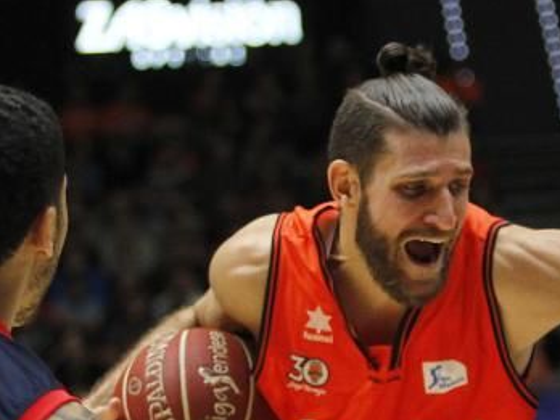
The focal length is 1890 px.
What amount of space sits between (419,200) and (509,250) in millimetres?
225

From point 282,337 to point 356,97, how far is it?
560 mm

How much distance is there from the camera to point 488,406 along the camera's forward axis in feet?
13.2

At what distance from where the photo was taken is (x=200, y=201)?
57.8 ft

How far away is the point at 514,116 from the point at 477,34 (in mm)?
975

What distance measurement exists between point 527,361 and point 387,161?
543 millimetres

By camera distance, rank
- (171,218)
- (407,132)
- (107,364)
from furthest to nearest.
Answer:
(171,218)
(107,364)
(407,132)

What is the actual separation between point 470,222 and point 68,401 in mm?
1484

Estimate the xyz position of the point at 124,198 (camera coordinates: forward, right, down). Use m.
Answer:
(17.45, -1.41, -0.10)

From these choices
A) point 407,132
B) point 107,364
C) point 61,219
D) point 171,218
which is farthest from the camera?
point 171,218

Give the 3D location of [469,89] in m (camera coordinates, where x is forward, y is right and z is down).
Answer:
(18.59, 1.86, -1.19)

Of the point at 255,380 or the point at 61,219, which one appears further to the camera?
the point at 255,380

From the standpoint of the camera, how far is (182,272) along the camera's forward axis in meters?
15.7

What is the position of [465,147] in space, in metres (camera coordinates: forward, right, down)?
(4.06, 0.40, -0.14)

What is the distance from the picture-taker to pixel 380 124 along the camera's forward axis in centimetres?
410

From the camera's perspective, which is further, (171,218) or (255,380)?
(171,218)

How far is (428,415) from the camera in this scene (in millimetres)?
4021

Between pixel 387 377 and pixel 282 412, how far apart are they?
0.86 ft

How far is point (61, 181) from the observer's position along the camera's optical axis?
3112 millimetres

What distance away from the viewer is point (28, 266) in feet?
10.3

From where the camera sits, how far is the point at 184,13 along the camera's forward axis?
63.4 feet

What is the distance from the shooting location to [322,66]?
62.5 feet

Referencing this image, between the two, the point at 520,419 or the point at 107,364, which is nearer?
the point at 520,419
